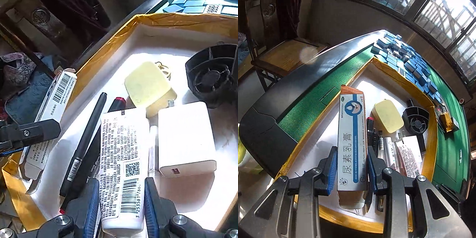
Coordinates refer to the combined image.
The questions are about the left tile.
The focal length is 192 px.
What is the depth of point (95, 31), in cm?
98.6
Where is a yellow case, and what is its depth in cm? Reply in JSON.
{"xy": [150, 87], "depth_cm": 19.4}
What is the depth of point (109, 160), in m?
0.131
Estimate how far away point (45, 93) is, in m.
1.297
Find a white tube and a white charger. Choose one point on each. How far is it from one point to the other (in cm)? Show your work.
White tube: pixel (123, 171), depth ≈ 12.3 cm
White charger: pixel (185, 140), depth ≈ 14.2 cm
Gap across the image ≈ 5.3 cm
Depth gap = 14.2 − 12.3 = 1.9 cm
Total distance = √(gap across the image² + depth gap²) = √(5.3² + 1.9²) = 5.6 cm
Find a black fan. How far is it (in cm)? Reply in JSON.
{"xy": [216, 75], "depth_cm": 15.0}
